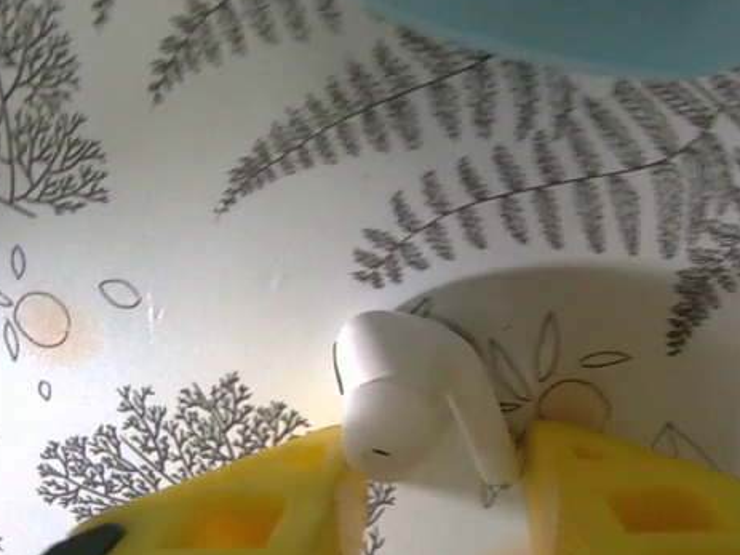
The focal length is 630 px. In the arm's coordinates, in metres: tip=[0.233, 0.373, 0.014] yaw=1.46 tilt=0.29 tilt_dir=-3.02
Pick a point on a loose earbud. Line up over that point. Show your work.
Loose earbud: pixel (405, 400)
Spot straight below the gripper: (449, 450)
Gap right in the image: about -0.005 m
Gap up in the image: about 0.014 m
Image right, in the arm's axes = (cos(yaw), sin(yaw)) = (cos(1.46), sin(1.46)) = (0.111, 0.994)
Image up, in the arm's axes = (-sin(yaw), cos(yaw)) = (-0.994, 0.111)
Move = gap right * image right + gap up * image up = -0.005 * (0.111, 0.994) + 0.014 * (-0.994, 0.111) = (-0.014, -0.003) m
New position = tip + move = (0.233, 0.373) + (-0.014, -0.003) = (0.219, 0.370) m
Distance to move = sqrt((-0.014)^2 + (-0.003)^2) = 0.014 m
Lined up before the move (within 0.02 m)? 0.014 < 0.02, so yes
